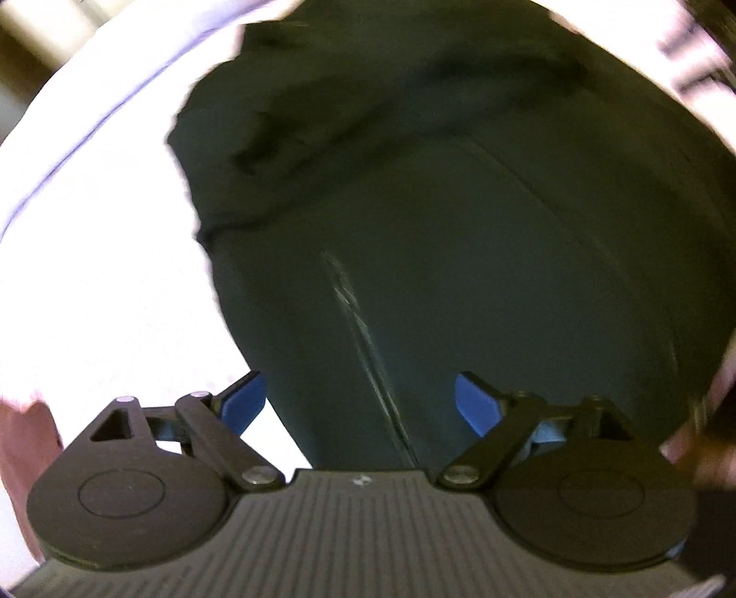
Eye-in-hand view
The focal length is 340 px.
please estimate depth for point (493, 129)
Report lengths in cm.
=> It's 24.3 centimetres away.
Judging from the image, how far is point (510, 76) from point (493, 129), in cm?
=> The distance is about 6.5 centimetres.
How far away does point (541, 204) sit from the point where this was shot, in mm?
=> Around 224 millimetres.
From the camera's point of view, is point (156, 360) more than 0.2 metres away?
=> Yes.
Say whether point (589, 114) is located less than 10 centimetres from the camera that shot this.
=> No.
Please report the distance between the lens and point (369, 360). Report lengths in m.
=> The depth is 0.234 metres.
